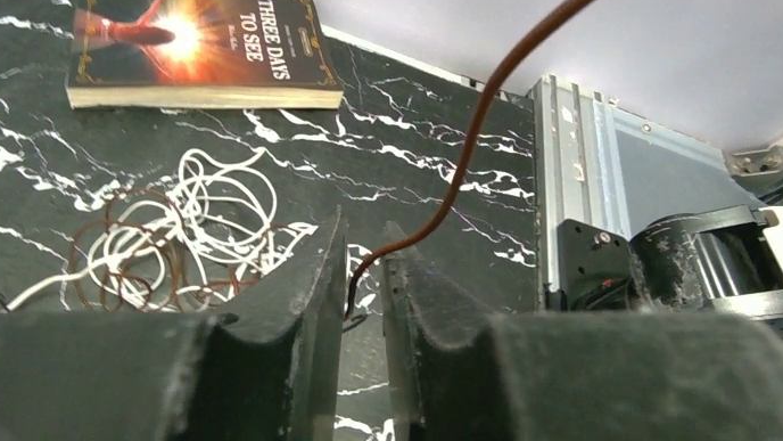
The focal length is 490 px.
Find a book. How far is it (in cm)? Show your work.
Location: (180, 45)
Endpoints: (73, 42), (322, 43)
Span in pixels = √((322 − 73)² + (43 − 42)²) = 249 px
Actual span ≈ 20.5 cm
Depth = focal length × actual span / span in pixels = 490 × 20.5 / 249 = 40.3 cm
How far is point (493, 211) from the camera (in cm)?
42.8
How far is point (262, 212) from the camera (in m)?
0.361
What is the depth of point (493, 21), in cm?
49.9
